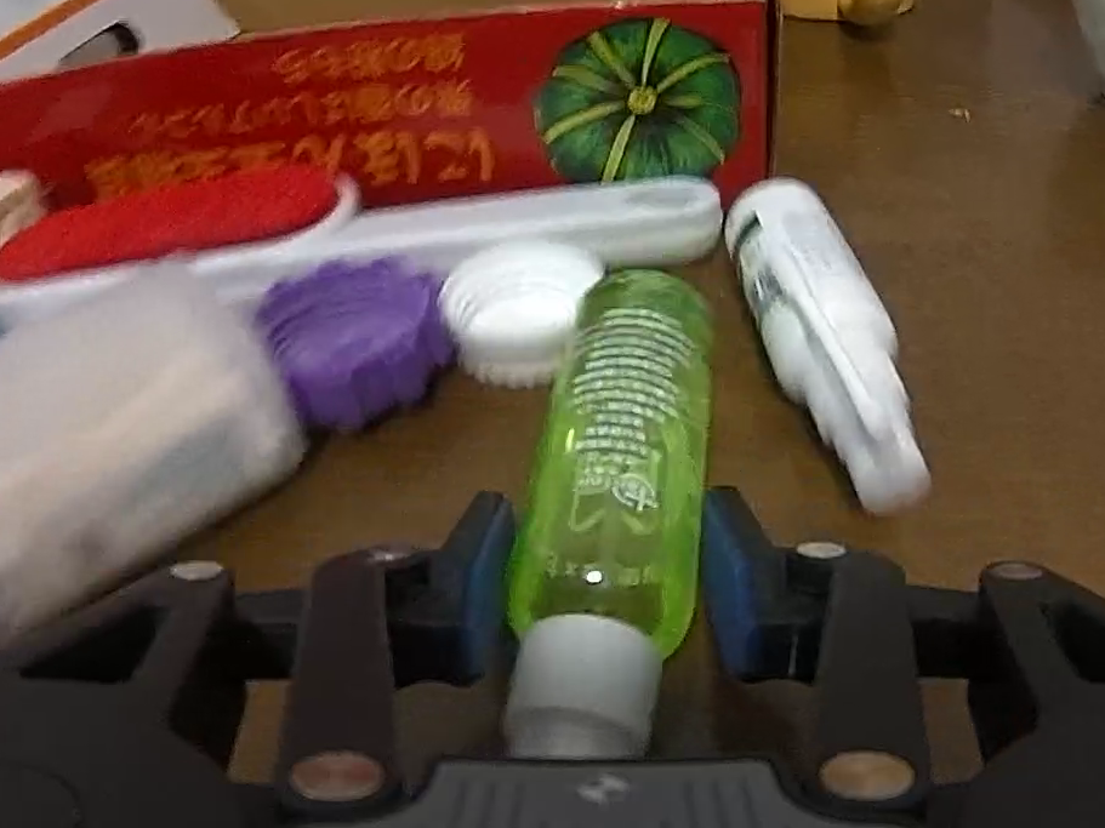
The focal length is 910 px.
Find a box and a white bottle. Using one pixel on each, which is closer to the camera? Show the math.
Box: at (574, 34), depth ~ 25.3 cm
White bottle: at (830, 341), depth ~ 18.7 cm
Compare the depths: 18.7 < 25.3
Closer: white bottle
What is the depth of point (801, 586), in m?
0.100
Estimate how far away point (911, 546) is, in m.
0.172
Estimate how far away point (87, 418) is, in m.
0.166
